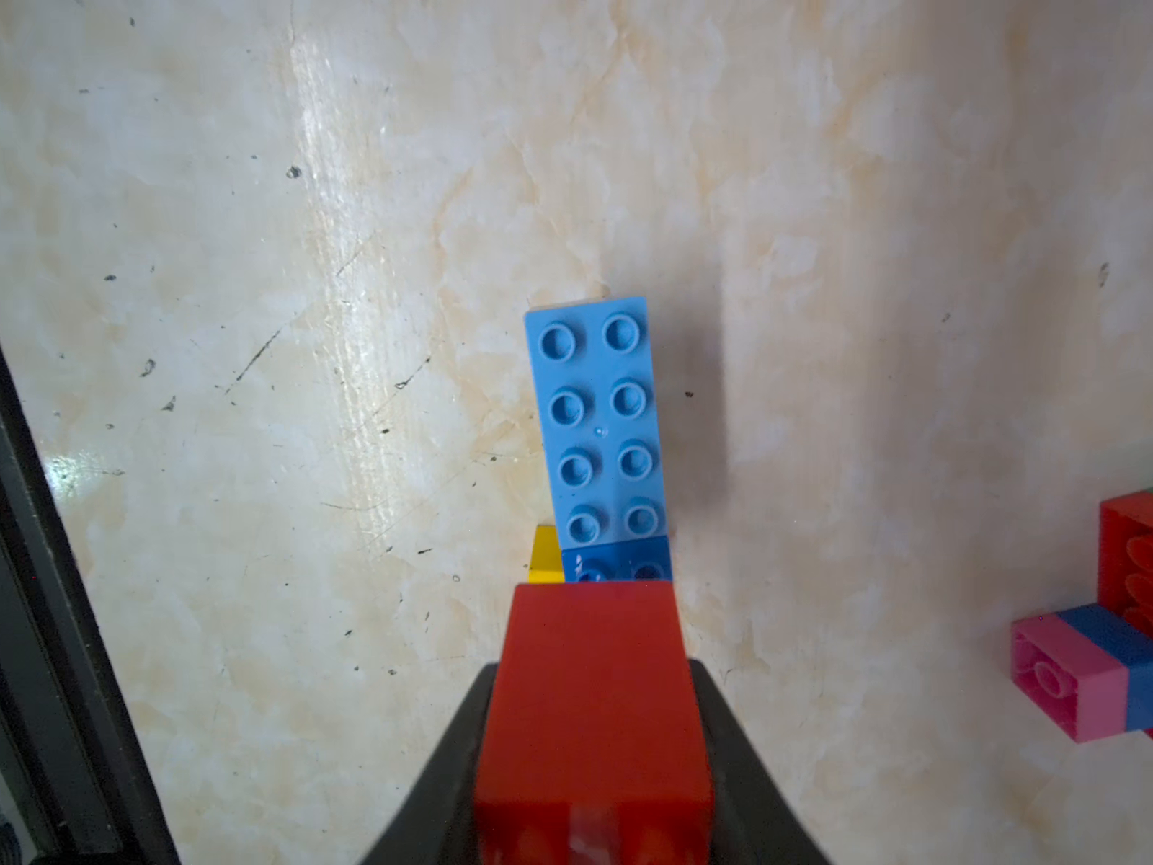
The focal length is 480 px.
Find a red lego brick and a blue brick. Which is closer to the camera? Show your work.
Red lego brick: pixel (591, 782), depth ~ 6.4 cm
Blue brick: pixel (591, 340), depth ~ 12.5 cm
Comparison: 6.4 < 12.5
Answer: red lego brick
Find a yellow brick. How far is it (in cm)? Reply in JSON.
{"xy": [542, 556], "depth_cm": 18.1}
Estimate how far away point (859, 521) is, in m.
0.204
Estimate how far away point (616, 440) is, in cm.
13.2
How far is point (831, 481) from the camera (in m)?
0.199
